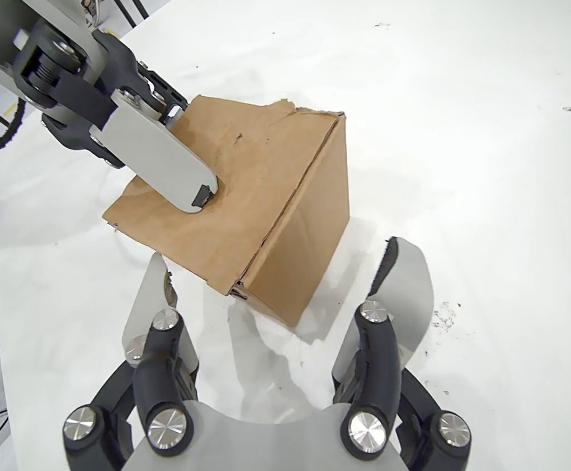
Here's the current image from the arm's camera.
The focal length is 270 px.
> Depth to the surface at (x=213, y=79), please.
293 mm.
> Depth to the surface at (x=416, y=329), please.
81 mm.
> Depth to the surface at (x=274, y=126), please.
119 mm.
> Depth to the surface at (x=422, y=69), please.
219 mm.
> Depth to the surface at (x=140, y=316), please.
88 mm.
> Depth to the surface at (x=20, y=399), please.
182 mm.
